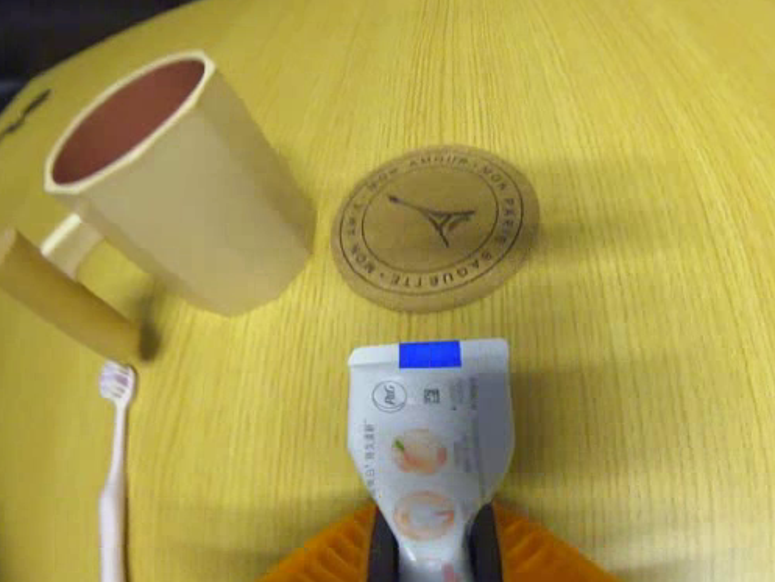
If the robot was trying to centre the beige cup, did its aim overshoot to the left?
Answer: no
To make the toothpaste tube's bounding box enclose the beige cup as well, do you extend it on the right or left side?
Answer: left
